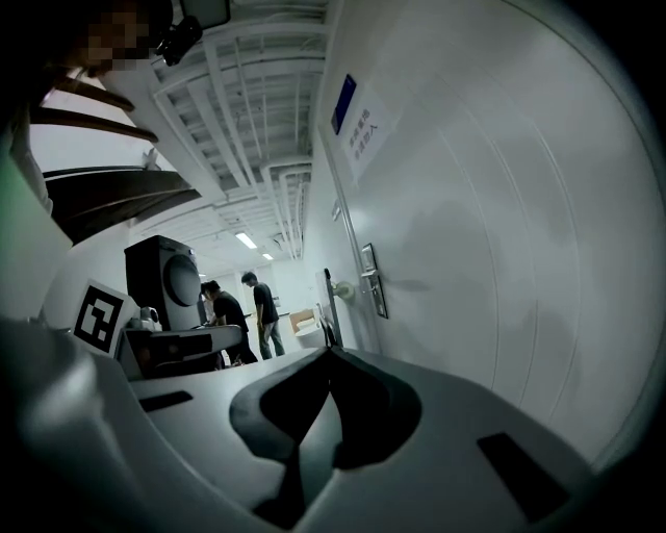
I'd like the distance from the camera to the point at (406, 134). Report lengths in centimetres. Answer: About 31.1cm.
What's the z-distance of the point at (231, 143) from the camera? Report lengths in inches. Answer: About 40.0in.
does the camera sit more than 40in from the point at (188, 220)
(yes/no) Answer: Yes.
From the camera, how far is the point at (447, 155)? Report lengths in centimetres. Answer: About 23.7cm.
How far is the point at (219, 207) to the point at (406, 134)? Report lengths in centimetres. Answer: About 237.9cm.
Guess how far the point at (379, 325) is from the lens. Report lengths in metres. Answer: About 0.731m.
